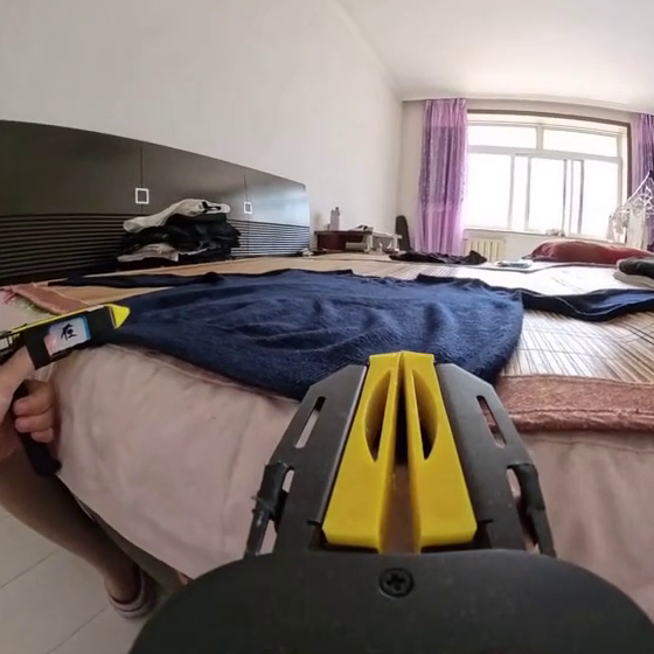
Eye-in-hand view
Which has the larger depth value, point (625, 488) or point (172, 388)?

point (172, 388)

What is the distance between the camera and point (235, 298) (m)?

0.524

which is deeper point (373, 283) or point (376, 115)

point (376, 115)

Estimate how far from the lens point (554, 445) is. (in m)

0.137

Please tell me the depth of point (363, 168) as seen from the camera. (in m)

3.937

